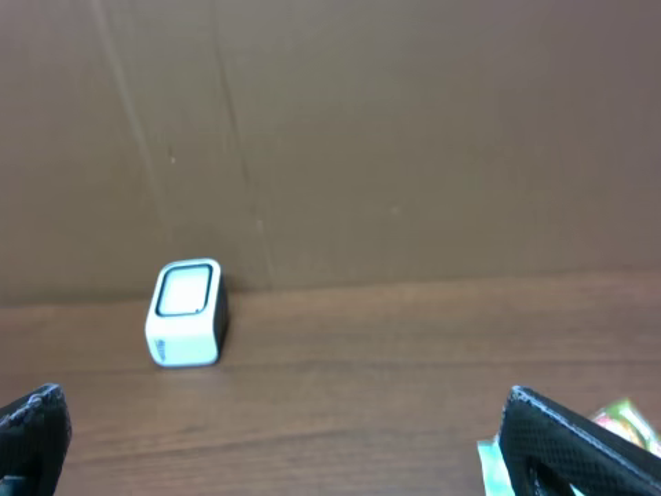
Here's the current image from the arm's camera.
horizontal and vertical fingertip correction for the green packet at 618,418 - 0.260 m right, 0.193 m down
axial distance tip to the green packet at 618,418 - 0.186 m
